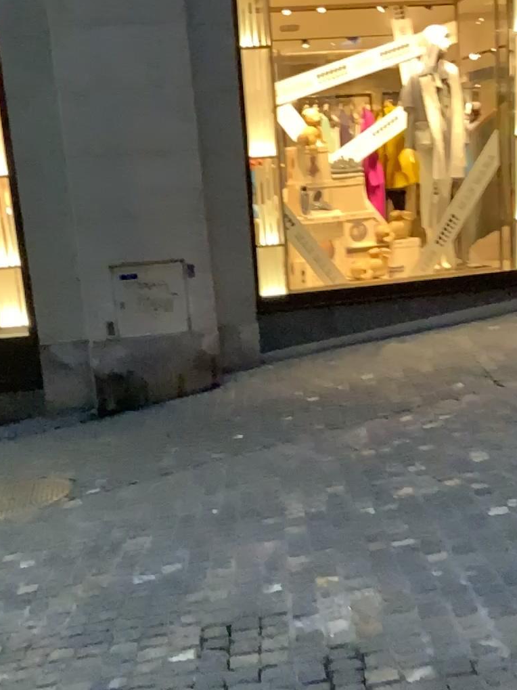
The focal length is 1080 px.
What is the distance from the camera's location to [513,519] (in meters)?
4.18

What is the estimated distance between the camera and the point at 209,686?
312 centimetres

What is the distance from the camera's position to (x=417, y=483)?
489cm

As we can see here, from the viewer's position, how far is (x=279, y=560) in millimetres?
4186

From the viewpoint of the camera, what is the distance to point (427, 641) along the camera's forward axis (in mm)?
3182

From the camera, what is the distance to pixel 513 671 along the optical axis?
113 inches
